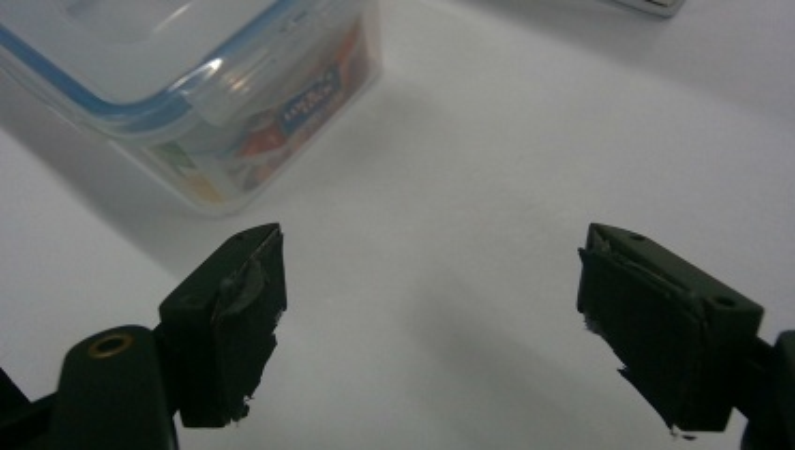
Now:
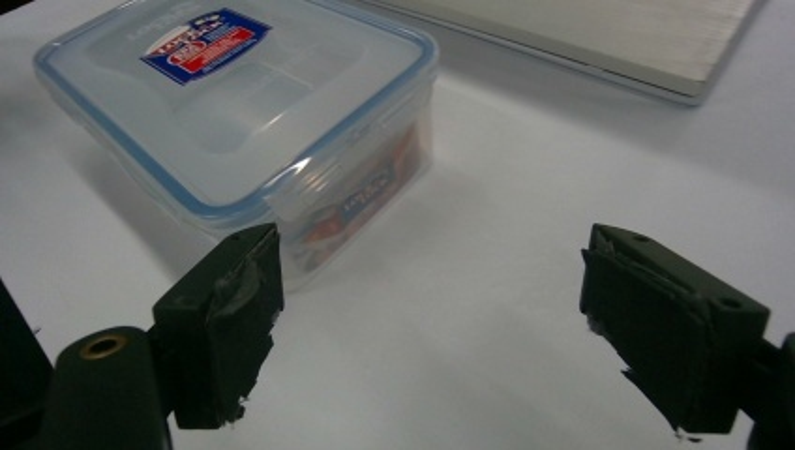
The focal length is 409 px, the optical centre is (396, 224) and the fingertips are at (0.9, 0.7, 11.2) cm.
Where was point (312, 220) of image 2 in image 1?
[246, 128]
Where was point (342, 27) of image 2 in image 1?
out of view
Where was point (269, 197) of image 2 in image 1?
[188, 93]
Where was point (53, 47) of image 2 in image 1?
out of view
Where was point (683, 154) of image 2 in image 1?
[653, 70]
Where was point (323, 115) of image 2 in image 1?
out of view
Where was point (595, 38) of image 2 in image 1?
out of view
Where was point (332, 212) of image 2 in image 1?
[271, 121]
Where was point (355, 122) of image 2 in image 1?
[288, 8]
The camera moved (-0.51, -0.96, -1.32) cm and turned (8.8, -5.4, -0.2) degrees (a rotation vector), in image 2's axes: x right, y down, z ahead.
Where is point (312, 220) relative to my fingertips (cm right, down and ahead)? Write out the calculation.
Match in image 1: (246, 128)
Lens distortion: small
With the camera's turn undone = (246, 128) rotated by (-8.8, 5.4, 0.2) degrees = (292, 194)
Parallax in y = 194 − 220 = -26 px
Pixels from centre = 194 − 224 = -30 px
Depth = (focal length × move down − pixels from centre × move ahead) ÷ parallax = (409 × (-0.96) − (-30) × (-1.32)) ÷ (-26) = (-392.64 − 39.6) ÷ (-26) = -432.24 ÷ (-26) = 16.6 cm
Right of the camera = (x − centre x) × depth ÷ focal length = (312 − 396) × 16.6 ÷ 409 = -3.4 cm
Down from the camera = (y − centre y) × depth ÷ focal length = (220 − 224) × 16.6 ÷ 409 = -0.2 cm
Offset = (right, down, depth) − fingertips = (-3.4, -0.2, 16.6) − (0.9, 0.7, 11.2) = (-4.3, -0.9, 5.4) cm
Between the fingers? no
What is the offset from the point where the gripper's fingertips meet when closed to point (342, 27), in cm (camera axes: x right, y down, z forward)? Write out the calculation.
Match in image 1: out of view, so can't triangulate
Depth ≈ 18.7 cm
Right of the camera = (x − centre x) × depth ÷ focal length = (342 − 396) × 18.7 ÷ 409 = -2.5 cm
Down from the camera = (y − centre y) × depth ÷ focal length = (27 − 224) × 18.7 ÷ 409 = -9.0 cm
Offset = (right, down, depth) − fingertips = (-2.5, -9.0, 18.7) − (0.9, 0.7, 11.2) = (-3.4, -9.7, 7.5) cm
Between the fingers? no
